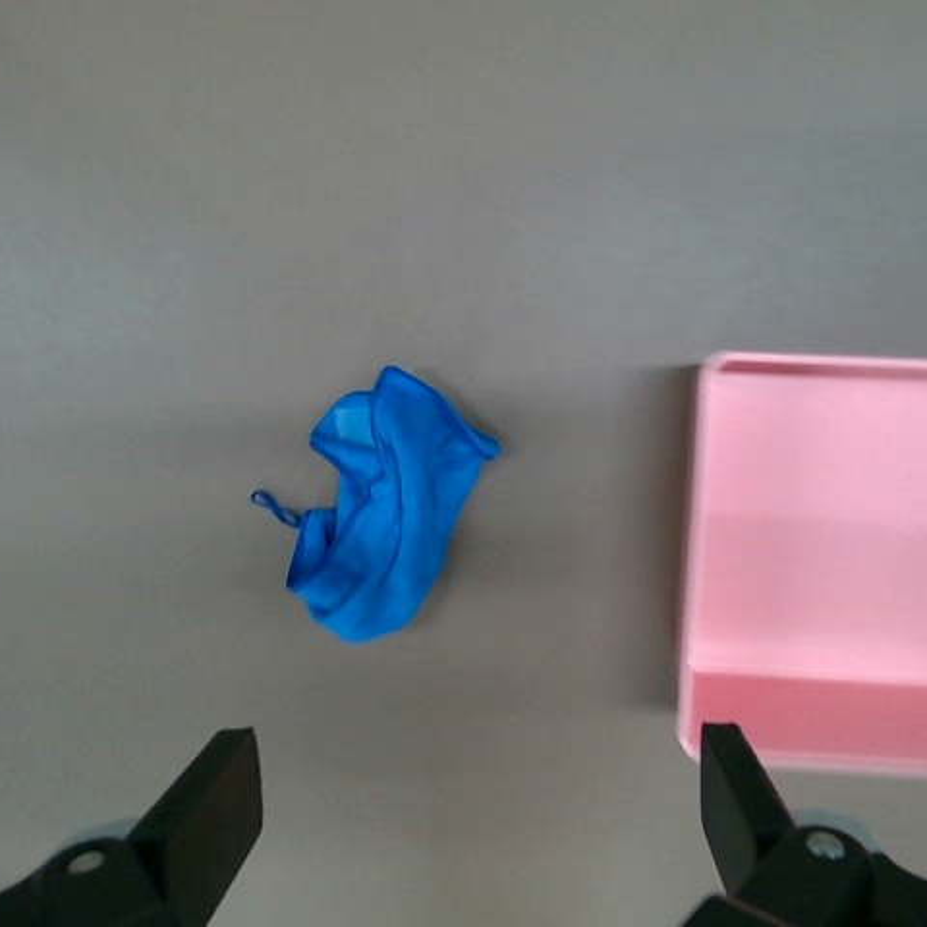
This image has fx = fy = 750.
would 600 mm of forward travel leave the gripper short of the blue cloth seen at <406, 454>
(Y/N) N
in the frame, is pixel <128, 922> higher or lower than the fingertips In the frame, pixel <128, 922> appears lower than the fingertips.
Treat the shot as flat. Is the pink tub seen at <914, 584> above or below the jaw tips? The pink tub seen at <914, 584> appears above the jaw tips in the shot.
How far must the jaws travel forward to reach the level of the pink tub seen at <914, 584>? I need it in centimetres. Approximately 33.9 cm.
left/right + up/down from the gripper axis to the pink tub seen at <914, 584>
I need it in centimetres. The gripper should go 27.8 cm to the right and 6.1 cm down.
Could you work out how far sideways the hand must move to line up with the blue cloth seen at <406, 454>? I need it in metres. About 0.068 m to the left, I think.
